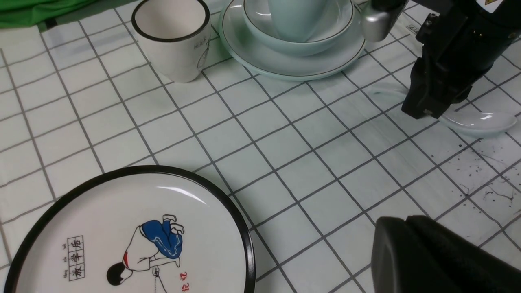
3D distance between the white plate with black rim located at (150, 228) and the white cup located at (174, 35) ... 21.5 centimetres
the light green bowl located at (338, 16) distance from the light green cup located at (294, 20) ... 6.3 centimetres
